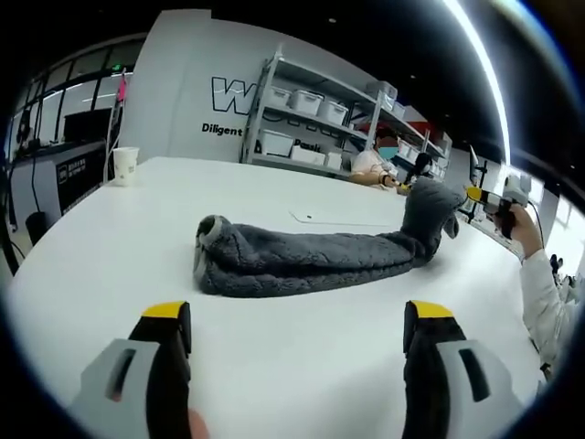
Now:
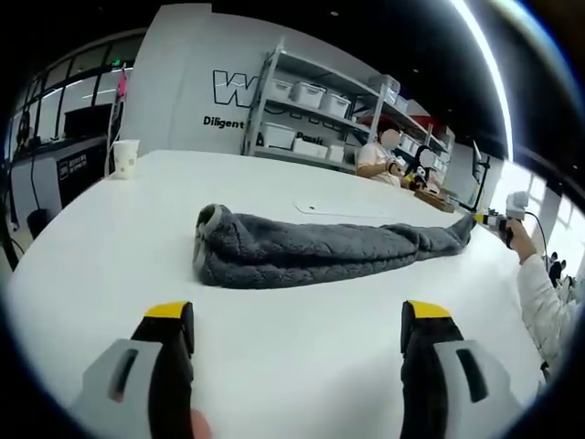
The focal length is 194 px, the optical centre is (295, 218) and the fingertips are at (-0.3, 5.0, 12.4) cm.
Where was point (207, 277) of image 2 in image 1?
[207, 286]
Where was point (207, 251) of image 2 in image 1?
[208, 261]
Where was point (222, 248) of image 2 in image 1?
[222, 258]
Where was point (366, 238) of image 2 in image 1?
[363, 247]
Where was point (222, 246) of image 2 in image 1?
[222, 256]
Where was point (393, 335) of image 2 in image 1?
[391, 342]
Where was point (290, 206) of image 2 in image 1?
[287, 215]
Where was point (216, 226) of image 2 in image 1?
[216, 237]
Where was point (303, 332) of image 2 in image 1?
[301, 339]
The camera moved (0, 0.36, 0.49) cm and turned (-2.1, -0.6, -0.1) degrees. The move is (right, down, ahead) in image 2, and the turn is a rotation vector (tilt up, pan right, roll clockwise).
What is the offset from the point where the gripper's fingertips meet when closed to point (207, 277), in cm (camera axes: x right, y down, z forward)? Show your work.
In image 1: (207, 286)
Lens distortion: too large to triangulate
Estimated depth ≈ 15.2 cm
Right of the camera ≈ -7.8 cm
Down from the camera ≈ 5.2 cm
From the fingertips = (right, down, depth) - fingertips = (-7.8, 5.2, 15.2) - (-0.3, 5.0, 12.4) = (-7.5, 0.2, 2.8) cm
Would closing now pinch that exact spot? no
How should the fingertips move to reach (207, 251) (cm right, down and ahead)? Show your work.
In image 1: (208, 261)
Lens distortion: small
Without the rotation = (208, 261) rotated by (2.1, 0.6, 0.1) degrees = (211, 253)
Disparity in x = 211 - 207 = 4 px, too small to triangulate
Estimated depth ≈ 15.5 cm
Right of the camera ≈ -7.6 cm
Down from the camera ≈ 2.9 cm
From the fingertips = (right, down, depth) - fingertips = (-7.6, 2.9, 15.5) - (-0.3, 5.0, 12.4) = (-7.3, -2.1, 3.1) cm
Would closing now pinch that exact spot? no
